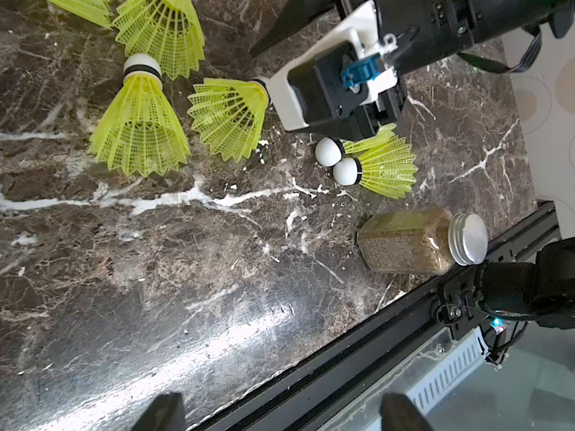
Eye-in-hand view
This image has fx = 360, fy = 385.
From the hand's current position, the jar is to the right.
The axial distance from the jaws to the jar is 21.5 cm.
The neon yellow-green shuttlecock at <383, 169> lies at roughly 36.8 cm from the camera.
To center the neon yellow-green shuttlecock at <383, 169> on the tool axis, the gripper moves 10.6 cm right and 4.7 cm down.
